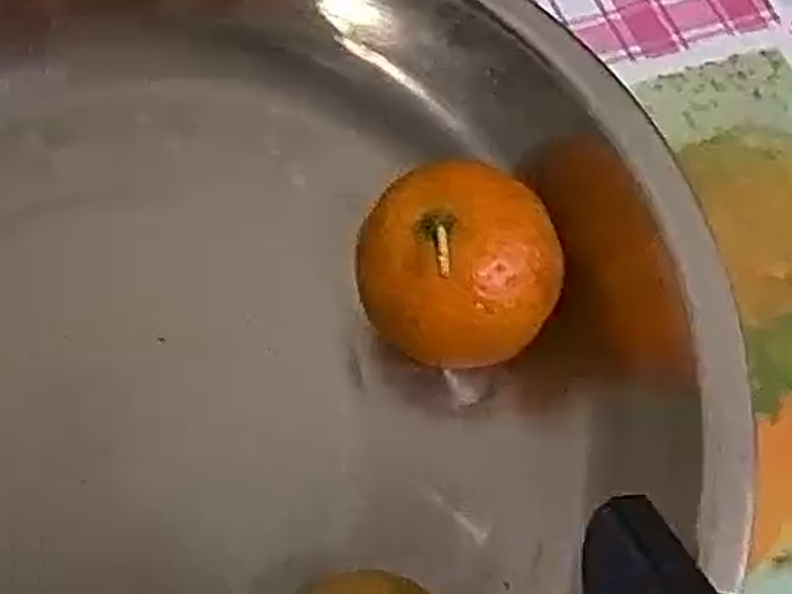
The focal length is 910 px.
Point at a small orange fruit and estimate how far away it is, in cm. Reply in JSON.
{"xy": [459, 257], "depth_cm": 14.5}
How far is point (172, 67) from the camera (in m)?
0.206
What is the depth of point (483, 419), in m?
0.160
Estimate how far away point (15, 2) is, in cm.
20.5
